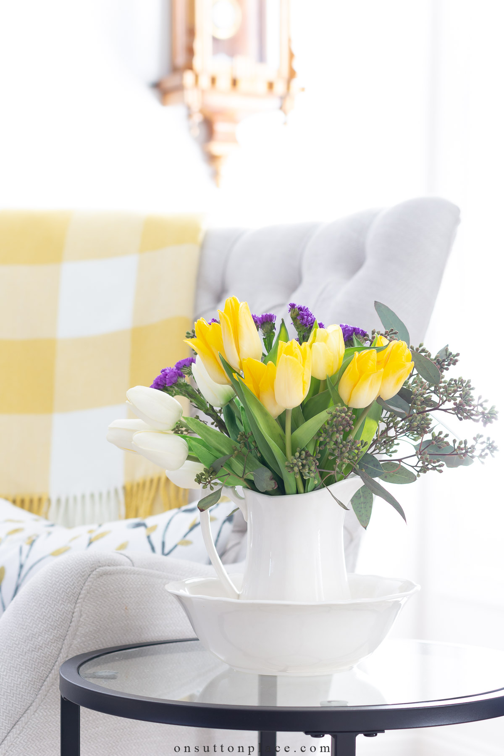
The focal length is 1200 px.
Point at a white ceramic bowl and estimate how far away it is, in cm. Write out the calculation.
Position in the image: (292, 624)
Edge pixels: (192, 627), (392, 622)
Size in the image = sqrt((392 - 192)^2 + (627 - 622)^2) = 200 px
Actual size ≈ 22.0 cm
Distance from the camera = focal length * actual size / size in the image = 1200 * 22.0 / 200 = 132.0 cm
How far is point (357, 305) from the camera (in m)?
2.009
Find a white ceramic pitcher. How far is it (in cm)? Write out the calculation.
Position in the image: (289, 544)
Edge pixels: (215, 570), (342, 526)
Size in the image = sqrt((342 - 215)^2 + (570 - 526)^2) = 134 px
Actual size ≈ 15.3 cm
Distance from the camera = focal length * actual size / size in the image = 1200 * 15.3 / 134 = 137.0 cm
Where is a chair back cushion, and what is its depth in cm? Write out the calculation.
Position in the image: (336, 265)
Edge pixels: (198, 279), (447, 256)
Size in the image = sqrt((447 - 198)^2 + (279 - 256)^2) = 250 px
Actual size ≈ 45.5 cm
Distance from the camera = focal length * actual size / size in the image = 1200 * 45.5 / 250 = 218.4 cm
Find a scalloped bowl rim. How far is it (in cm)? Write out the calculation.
Position in the image: (266, 602)
Edge pixels: (165, 588), (416, 593)
Size in the image = sqrt((416 - 165)^2 + (593 - 588)^2) = 251 px
Actual size ≈ 29.5 cm
Distance from the camera = focal length * actual size / size in the image = 1200 * 29.5 / 251 = 141.0 cm
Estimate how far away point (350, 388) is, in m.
1.290
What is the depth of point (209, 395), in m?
1.388
